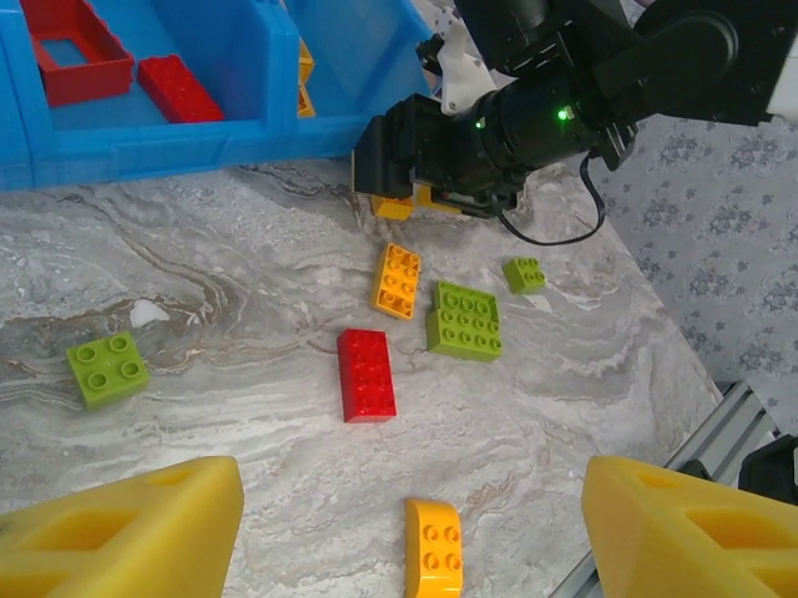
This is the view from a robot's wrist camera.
I'm about to grab the orange block seen at 398,280. How wide is it? Give it in centimeters.
3.6
Could a parallel gripper set to 6cm close around the red block seen at 367,374? Write 1 for yes and 0 for no.
1
Is the small green brick seen at 524,274 more than 2cm in width? Write 1 for yes and 0 for no.
1
Determine whether the green plate or the small green brick seen at 524,274 is closer to the camera.
green plate
I want to know how far the red block seen at 367,374 is from the camera. Give it in centimeters.
34.1
hey which is further back, the green square brick seen at 107,370 or the orange block seen at 398,280
orange block
